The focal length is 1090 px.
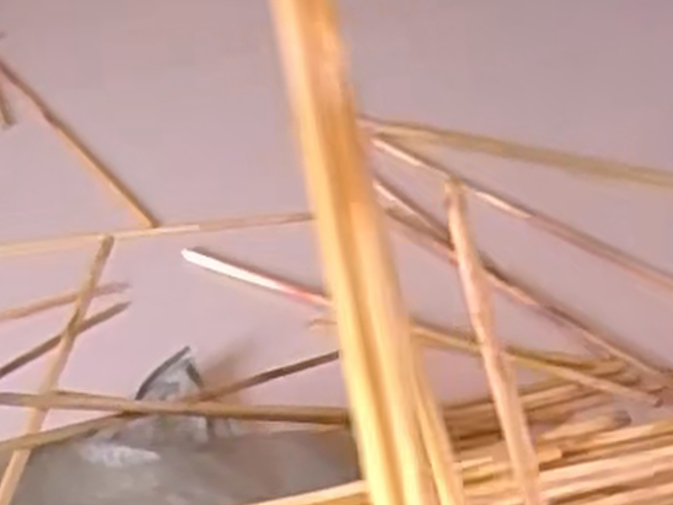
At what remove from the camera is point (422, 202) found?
3.958ft

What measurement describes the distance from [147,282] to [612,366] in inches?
17.87

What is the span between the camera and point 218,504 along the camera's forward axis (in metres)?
0.636

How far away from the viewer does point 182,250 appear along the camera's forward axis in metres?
1.126

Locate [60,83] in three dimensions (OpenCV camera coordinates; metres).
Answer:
(-0.333, -0.204, 1.301)

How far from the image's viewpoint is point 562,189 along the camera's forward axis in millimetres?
1307

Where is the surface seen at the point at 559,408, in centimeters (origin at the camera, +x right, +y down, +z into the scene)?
(20.2, 14.5, 104.4)

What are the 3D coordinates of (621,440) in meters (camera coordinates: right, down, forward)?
(0.166, 0.112, 0.674)

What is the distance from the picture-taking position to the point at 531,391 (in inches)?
41.37

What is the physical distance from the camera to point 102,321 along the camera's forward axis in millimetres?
1029

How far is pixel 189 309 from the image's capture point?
1061mm

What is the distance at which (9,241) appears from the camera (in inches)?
43.92

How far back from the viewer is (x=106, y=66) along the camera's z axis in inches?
52.53
